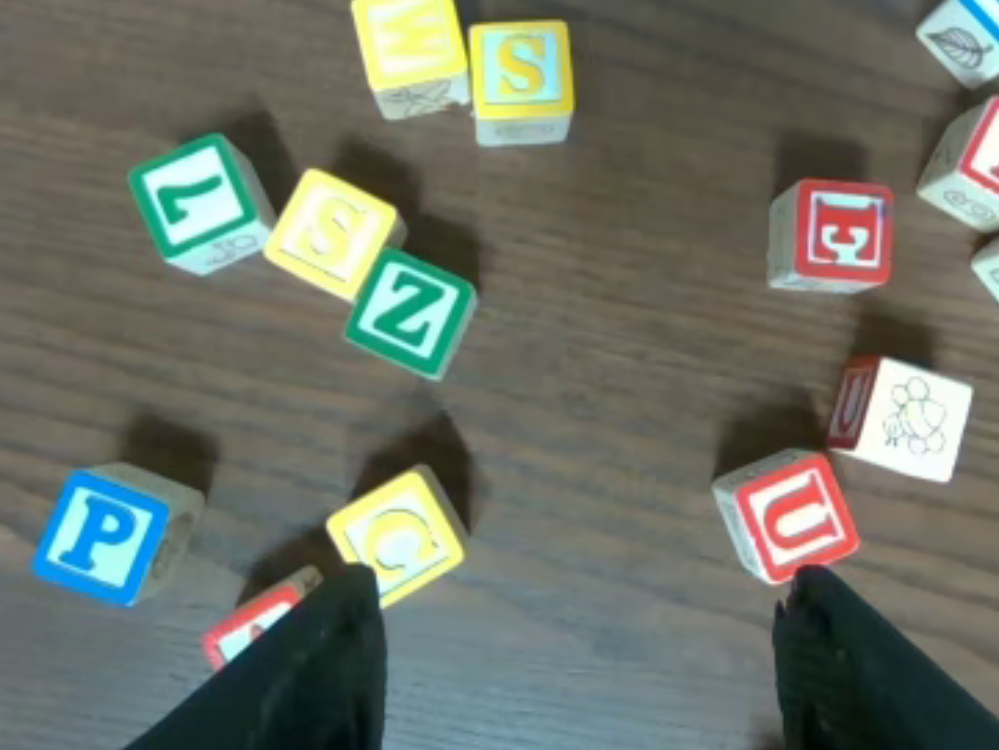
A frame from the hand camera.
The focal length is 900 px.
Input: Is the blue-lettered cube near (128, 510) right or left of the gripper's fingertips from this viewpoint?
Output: left
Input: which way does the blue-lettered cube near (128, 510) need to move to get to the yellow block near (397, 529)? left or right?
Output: right
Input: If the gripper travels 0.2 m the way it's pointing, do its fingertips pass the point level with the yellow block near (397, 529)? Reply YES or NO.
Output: YES
